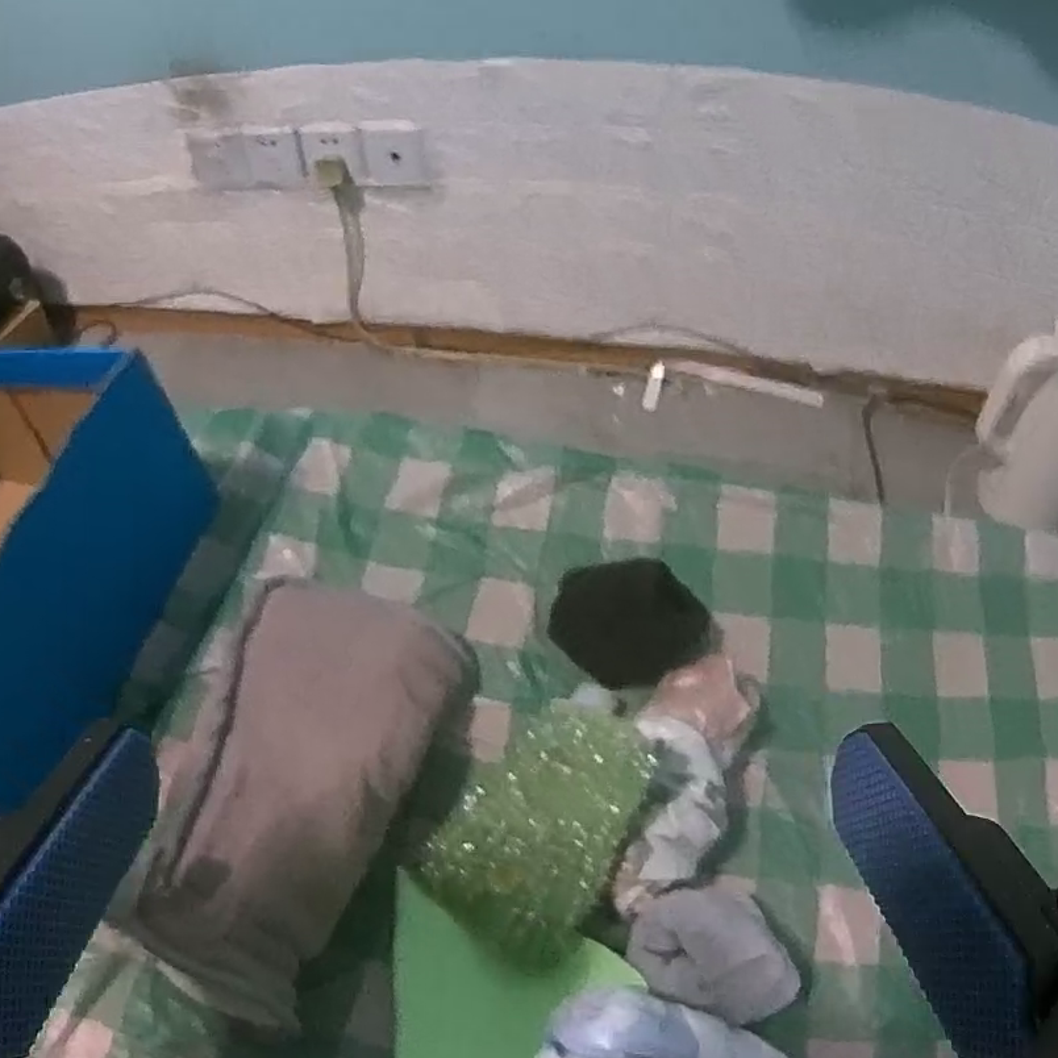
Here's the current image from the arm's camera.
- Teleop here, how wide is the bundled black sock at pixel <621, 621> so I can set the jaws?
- I'd put it at 0.063 meters.
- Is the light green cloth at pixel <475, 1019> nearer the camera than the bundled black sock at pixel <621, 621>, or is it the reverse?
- The light green cloth.
